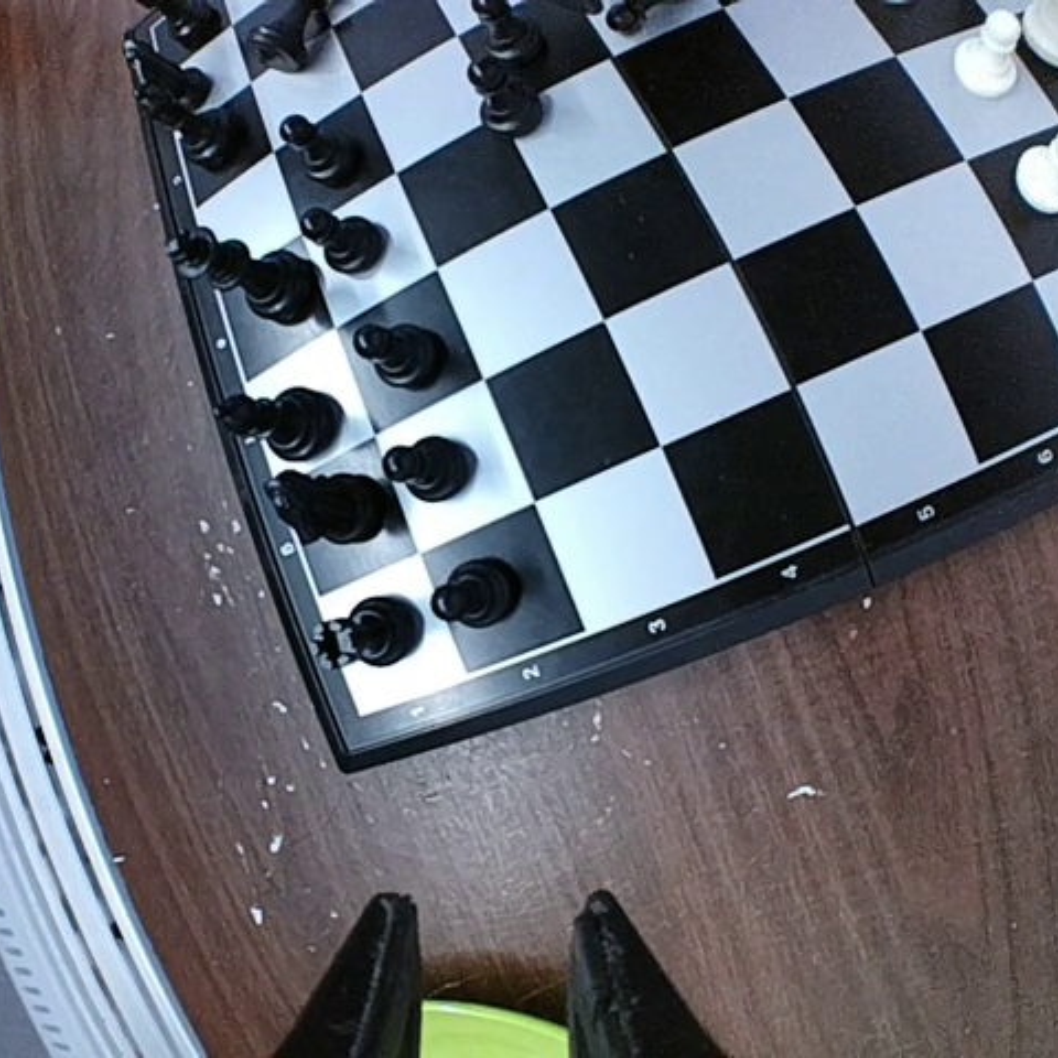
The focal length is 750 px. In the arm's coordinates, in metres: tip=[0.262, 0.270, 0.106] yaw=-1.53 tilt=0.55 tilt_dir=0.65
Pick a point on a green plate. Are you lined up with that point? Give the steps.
Green plate: pixel (457, 1030)
Where the gripper would land: (617, 748)
Gap right in the image ≈ -0.044 m
Gap up in the image ≈ -0.094 m
Image right, in the arm's axes = (cos(yaw), sin(yaw)) = (cos(-1.53), sin(-1.53)) = (0.041, -0.999)
Image up, in the arm's axes = (-sin(yaw), cos(yaw)) = (0.999, 0.041)
Move = gap right · image right + gap up · image up = -0.044 · (0.041, -0.999) + (-0.094) · (0.999, 0.041) = (-0.096, 0.040) m
Goal = tip + move = (0.262, 0.270) + (-0.096, 0.040) = (0.166, 0.310) m
Distance to move = √((-0.096)² + 0.040²) = 0.104 m
Lined up (within 0.02 m)? 0.104 ≥ 0.02, so no
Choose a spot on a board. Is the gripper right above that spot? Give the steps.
Board: pixel (774, 358)
Where the gripper would land: (617, 748)
Gap right in the image ≈ 0.041 m
Gap up in the image ≈ 0.091 m
Image right, in the arm's axes = (cos(yaw), sin(yaw)) = (cos(-1.53), sin(-1.53)) = (0.041, -0.999)
Image up, in the arm's axes = (-sin(yaw), cos(yaw)) = (0.999, 0.041)
Move = gap right · image right + gap up · image up = 0.041 · (0.041, -0.999) + 0.091 · (0.999, 0.041) = (0.093, -0.037) m
Goal = tip + move = (0.262, 0.270) + (0.093, -0.037) = (0.355, 0.233) m
Distance to move = √(0.093² + (-0.037)²) = 0.100 m
Lined up (within 0.02 m)? 0.100 ≥ 0.02, so no
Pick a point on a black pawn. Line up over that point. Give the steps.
Black pawn: pixel (433, 468)
Where the gripper would land: (617, 748)
Gap right in the image ≈ -0.037 m
Gap up in the image ≈ 0.070 m
Image right, in the arm's axes = (cos(yaw), sin(yaw)) = (cos(-1.53), sin(-1.53)) = (0.041, -0.999)
Image up, in the arm's axes = (-sin(yaw), cos(yaw)) = (0.999, 0.041)
Move = gap right · image right + gap up · image up = -0.037 · (0.041, -0.999) + 0.070 · (0.999, 0.041) = (0.068, 0.040) m
Goal = tip + move = (0.262, 0.270) + (0.068, 0.040) = (0.330, 0.310) m
Distance to move = √(0.068² + 0.040²) = 0.079 m
Lined up already (within 0.02 m)? 0.079 ≥ 0.02, so no
